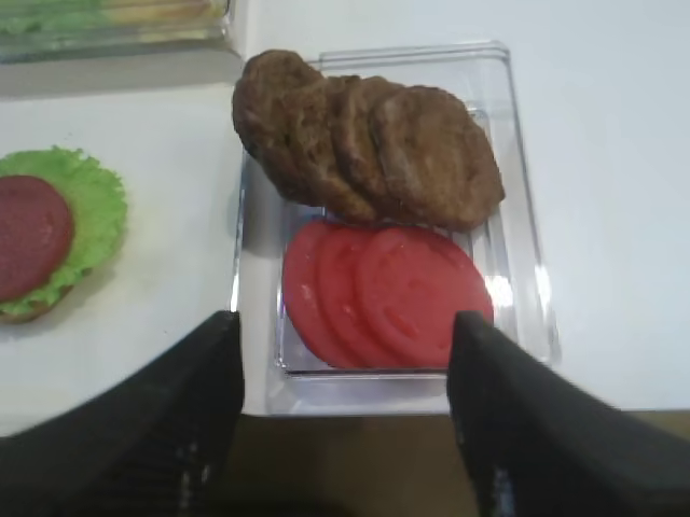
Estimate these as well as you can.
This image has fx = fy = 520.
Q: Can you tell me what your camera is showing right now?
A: A clear tray holding overlapping brown patties and red tomato slices sits on a white surface in front of two dark gripper fingers, with a partly built burger to the left and part of another clear container at the top left.
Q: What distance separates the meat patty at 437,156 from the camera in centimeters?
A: The depth is 29.1 cm.
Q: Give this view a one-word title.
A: Ingredients
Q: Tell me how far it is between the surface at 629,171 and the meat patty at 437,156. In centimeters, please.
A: 13.1 cm or so.
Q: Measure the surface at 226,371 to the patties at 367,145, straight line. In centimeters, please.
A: 19.5 cm or so.
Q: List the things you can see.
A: Brown patties, red tomato slices, a clear tray, part of another clear container, green lettuce with a red slice on it, a white surface and two dark gripper fingers.
